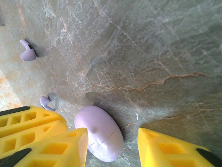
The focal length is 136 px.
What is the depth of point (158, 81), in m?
0.064
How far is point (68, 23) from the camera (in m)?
0.092
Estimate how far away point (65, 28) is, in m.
0.097
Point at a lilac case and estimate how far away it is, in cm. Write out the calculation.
Location: (100, 134)
Edge pixels: (84, 107), (116, 158)
Size in pixels = sqrt((116 - 84)^2 + (158 - 107)^2) = 60 px
Physical size ≈ 4.6 cm
Distance from the camera = focal length * physical size / size in pixels = 136 * 4.6 / 60 = 10.4 cm
